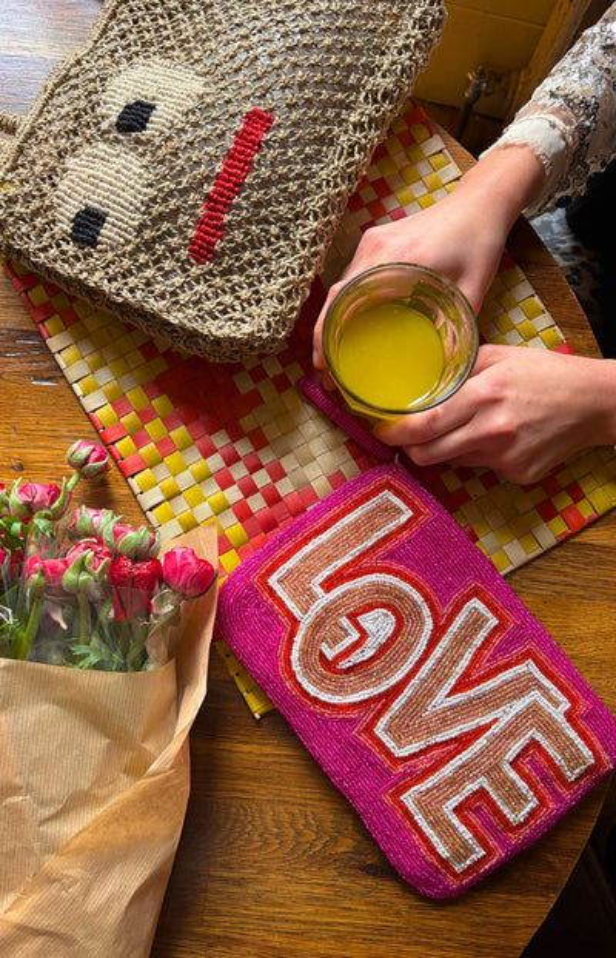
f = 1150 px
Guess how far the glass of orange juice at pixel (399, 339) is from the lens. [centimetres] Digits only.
62.8
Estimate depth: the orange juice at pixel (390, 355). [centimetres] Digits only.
62.7
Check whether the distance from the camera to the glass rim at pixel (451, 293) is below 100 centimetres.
Yes.
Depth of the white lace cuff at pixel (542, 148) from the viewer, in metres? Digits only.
0.676
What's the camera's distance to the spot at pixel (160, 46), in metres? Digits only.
0.673
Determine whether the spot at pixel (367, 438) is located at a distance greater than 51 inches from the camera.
No.
